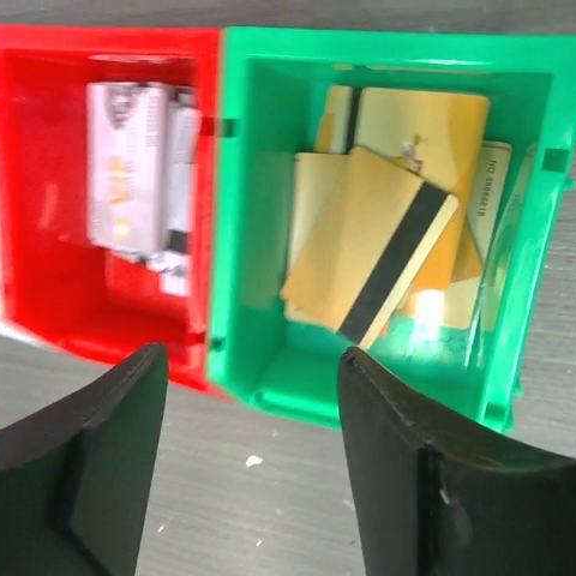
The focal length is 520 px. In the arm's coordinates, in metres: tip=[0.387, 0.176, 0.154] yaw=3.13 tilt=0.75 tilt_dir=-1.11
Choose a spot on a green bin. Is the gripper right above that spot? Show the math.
Green bin: pixel (274, 354)
Spot straight below the gripper: (346, 282)
Offset right in the image ≈ -0.039 m
Offset up in the image ≈ -0.043 m
Image right, in the arm's axes = (cos(yaw), sin(yaw)) = (cos(3.13), sin(3.13)) = (-1.000, 0.012)
Image up, in the arm's axes = (-sin(yaw), cos(yaw)) = (-0.012, -1.000)
Move = offset right × image right + offset up × image up = -0.039 × (-1.000, 0.012) + (-0.043) × (-0.012, -1.000) = (0.040, 0.043) m
Goal = tip + move = (0.387, 0.176) + (0.040, 0.043) = (0.427, 0.219) m
Distance to move = √(0.040² + 0.043²) = 0.059 m
Lined up (within 0.02 m)? 0.059 ≥ 0.02, so no
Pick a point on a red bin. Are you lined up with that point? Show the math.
Red bin: pixel (83, 297)
Spot straight below the gripper: (346, 282)
Offset right in the image ≈ -0.159 m
Offset up in the image ≈ -0.020 m
Image right, in the arm's axes = (cos(yaw), sin(yaw)) = (cos(3.13), sin(3.13)) = (-1.000, 0.012)
Image up, in the arm's axes = (-sin(yaw), cos(yaw)) = (-0.012, -1.000)
Move = offset right × image right + offset up × image up = -0.159 × (-1.000, 0.012) + (-0.020) × (-0.012, -1.000) = (0.159, 0.018) m
Goal = tip + move = (0.387, 0.176) + (0.159, 0.018) = (0.546, 0.194) m
Distance to move = √(0.159² + 0.018²) = 0.160 m
Lined up (within 0.02 m)? 0.160 ≥ 0.02, so no
